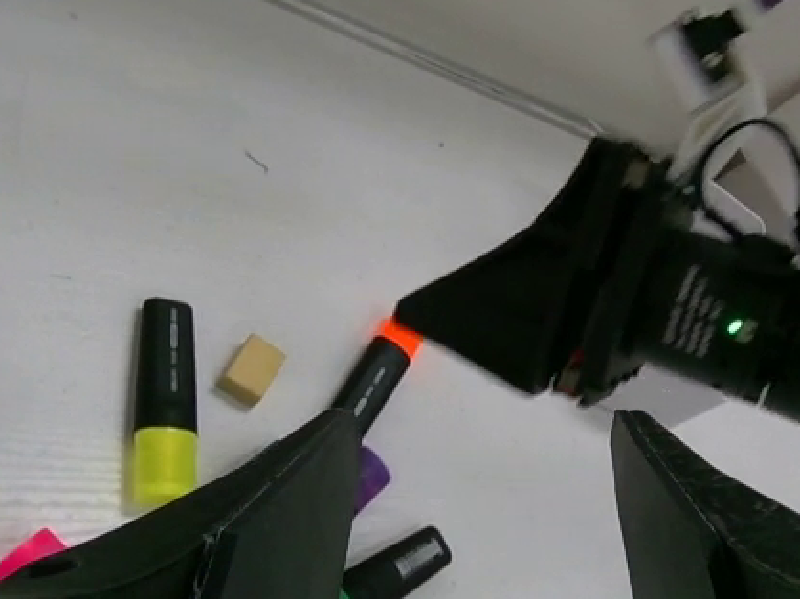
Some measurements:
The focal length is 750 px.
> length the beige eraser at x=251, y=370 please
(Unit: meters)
0.036m.
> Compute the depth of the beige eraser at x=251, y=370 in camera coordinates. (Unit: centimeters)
38.2cm.
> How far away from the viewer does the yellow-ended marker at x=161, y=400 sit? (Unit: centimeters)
33.9cm.
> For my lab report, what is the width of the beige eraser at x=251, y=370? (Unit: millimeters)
25mm.
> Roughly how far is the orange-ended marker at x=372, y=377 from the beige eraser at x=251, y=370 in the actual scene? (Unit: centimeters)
7.0cm.
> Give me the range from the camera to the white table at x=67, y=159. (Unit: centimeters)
38.4cm.
